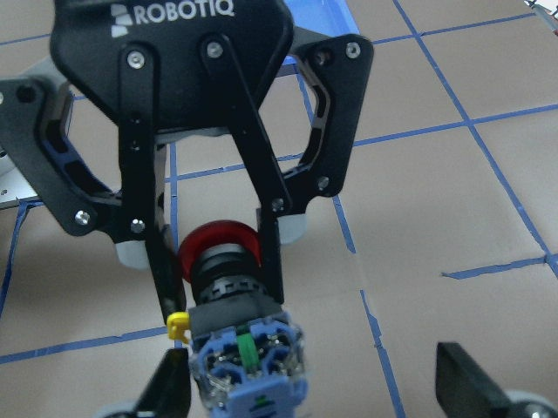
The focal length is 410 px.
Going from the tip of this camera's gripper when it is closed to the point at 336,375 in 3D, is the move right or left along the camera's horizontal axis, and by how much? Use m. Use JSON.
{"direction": "right", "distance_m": 0.052}

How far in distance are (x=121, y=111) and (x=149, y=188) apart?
0.03 meters

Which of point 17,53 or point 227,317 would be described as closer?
point 227,317

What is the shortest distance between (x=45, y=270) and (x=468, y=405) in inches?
23.53

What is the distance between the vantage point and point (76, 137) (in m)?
0.71

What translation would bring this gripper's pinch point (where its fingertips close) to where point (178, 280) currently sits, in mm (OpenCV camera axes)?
(-54, -28, 5)

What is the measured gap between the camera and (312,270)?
0.53 m

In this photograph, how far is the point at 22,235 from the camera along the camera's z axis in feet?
2.00

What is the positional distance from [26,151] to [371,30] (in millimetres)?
779

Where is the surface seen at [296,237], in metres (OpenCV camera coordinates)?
(0.006, 0.011, 0.161)

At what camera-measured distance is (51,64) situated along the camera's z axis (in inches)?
5.43

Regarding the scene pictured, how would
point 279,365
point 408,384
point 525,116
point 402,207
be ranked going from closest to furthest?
point 279,365 < point 408,384 < point 402,207 < point 525,116

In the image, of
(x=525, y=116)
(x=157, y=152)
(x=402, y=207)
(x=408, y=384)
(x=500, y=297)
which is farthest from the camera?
(x=525, y=116)

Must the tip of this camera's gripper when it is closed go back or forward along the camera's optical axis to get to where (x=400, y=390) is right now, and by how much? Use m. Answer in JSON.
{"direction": "forward", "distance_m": 0.286}

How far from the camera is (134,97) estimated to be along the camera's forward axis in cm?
13.5

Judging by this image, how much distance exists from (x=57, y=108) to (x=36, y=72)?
14 mm

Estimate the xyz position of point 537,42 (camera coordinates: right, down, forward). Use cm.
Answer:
(46.3, -30.2, 72.7)

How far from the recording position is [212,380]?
0.12 meters

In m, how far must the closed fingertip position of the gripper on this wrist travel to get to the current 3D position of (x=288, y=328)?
0.04

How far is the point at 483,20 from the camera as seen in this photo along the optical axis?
0.77 m

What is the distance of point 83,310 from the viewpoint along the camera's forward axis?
0.54 m

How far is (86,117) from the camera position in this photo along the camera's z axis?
2.414 ft

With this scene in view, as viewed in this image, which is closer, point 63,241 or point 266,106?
point 63,241

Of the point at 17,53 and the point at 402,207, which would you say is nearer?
the point at 402,207

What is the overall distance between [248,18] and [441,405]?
0.15m

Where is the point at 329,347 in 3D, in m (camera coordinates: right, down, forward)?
(0.057, 0.164, 0.478)

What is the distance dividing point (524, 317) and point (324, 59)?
0.46 m
